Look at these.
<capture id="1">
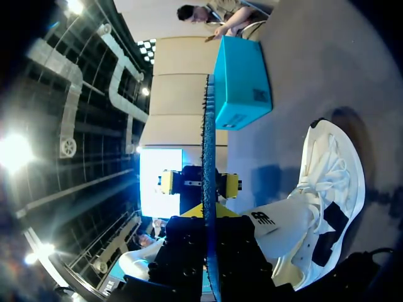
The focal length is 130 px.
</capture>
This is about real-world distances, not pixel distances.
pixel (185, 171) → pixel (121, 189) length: 634 centimeters
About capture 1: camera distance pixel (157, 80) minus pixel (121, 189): -285 centimeters
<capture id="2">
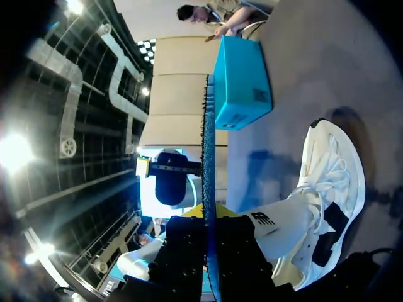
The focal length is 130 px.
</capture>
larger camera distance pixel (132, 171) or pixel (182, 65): pixel (132, 171)
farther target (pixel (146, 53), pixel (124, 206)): pixel (124, 206)
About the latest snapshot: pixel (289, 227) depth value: 9 centimeters
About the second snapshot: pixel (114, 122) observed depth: 422 centimeters
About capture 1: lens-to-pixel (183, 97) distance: 216 centimeters
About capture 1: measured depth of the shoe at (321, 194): 10 centimeters
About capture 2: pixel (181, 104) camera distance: 217 centimeters
